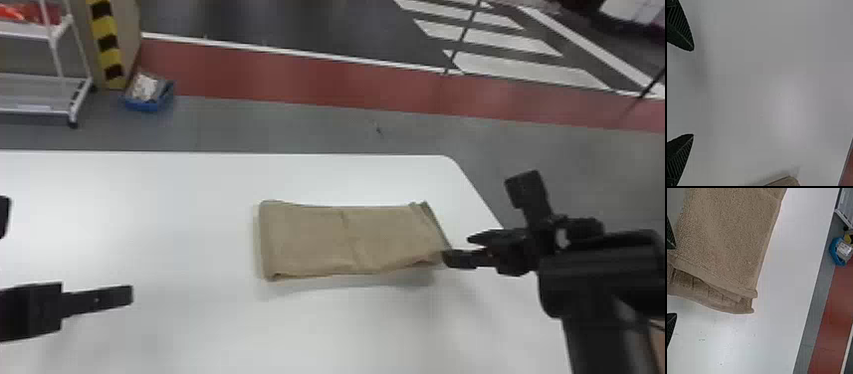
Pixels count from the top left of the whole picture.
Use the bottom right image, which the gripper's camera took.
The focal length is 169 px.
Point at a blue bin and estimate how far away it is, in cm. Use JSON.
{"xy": [834, 260], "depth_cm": 196.7}
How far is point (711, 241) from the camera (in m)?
0.253
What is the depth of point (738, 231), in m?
0.288
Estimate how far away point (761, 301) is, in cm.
34.5
